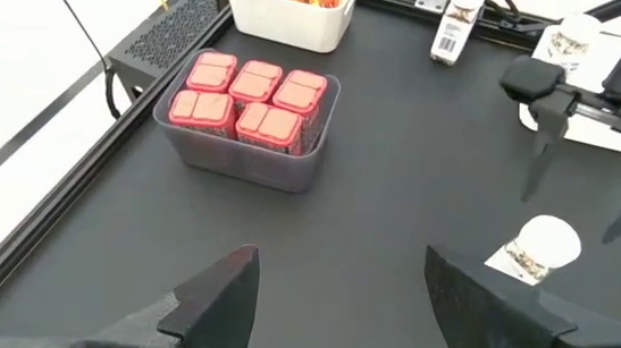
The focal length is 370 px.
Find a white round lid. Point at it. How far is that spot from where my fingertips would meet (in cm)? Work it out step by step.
Where the fingertips would meet: pixel (339, 266), depth: about 11.0 cm
White round lid: pixel (580, 26), depth: about 47.1 cm
Forward = object depth - fingertip depth = 47.1 - 11.0 = 36.1 cm
Right of the fingertips: about 34.7 cm
Down from the fingertips: about -24.7 cm
Straight-line distance = sqrt(forward^2 + right^2 + down^2) = sqrt(36.1^2 + 34.7^2 + (-24.7)^2) = 55.8 cm
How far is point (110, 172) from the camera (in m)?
0.47
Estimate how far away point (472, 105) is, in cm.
54.9
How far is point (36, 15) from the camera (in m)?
2.07
